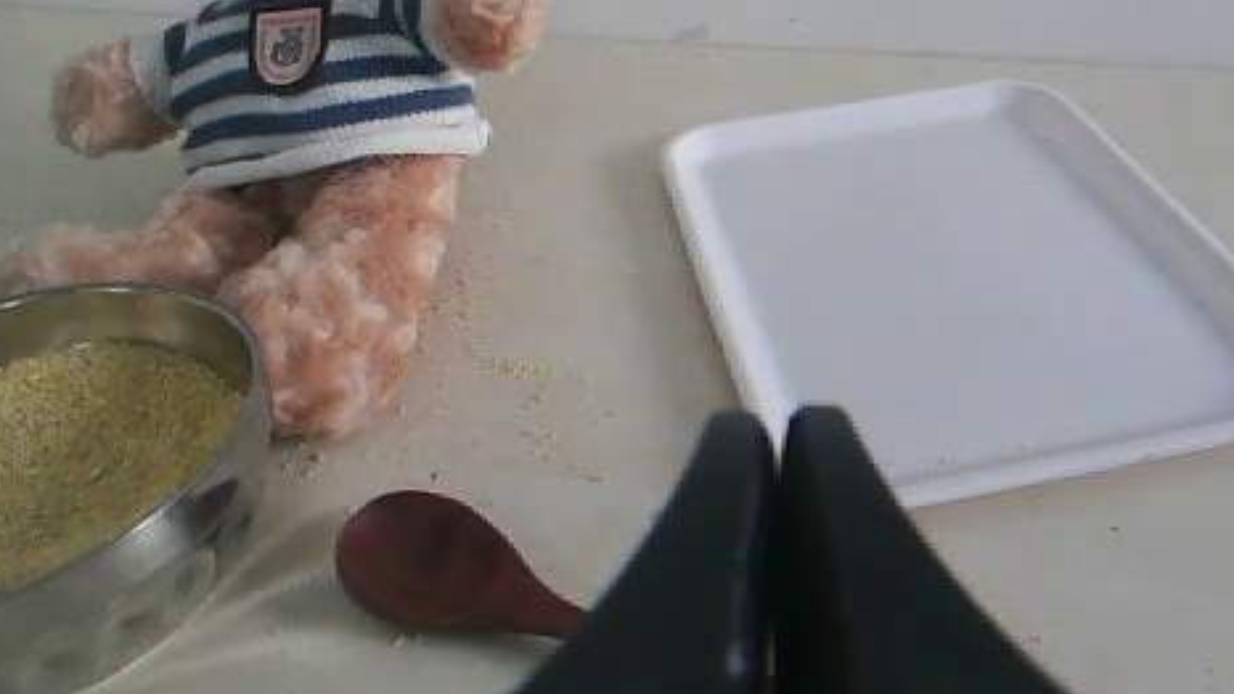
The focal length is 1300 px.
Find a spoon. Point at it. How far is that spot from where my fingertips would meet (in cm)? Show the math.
Where the fingertips would meet: at (778, 500), depth ≈ 12.0 cm
Spoon: at (427, 565), depth ≈ 37.5 cm
Forward = object depth - fingertip depth = 37.5 - 12.0 = 25.5 cm
Right of the fingertips ≈ -10.1 cm
Down from the fingertips ≈ 8.6 cm
Total distance = √(forward² + right² + down²) = √(25.5² + (-10.1)² + 8.6²) = 28.7 cm
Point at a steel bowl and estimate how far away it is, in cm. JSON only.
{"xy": [33, 644], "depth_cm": 31.1}
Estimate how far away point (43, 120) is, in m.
0.67
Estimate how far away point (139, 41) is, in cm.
48.4
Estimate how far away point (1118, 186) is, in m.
0.56
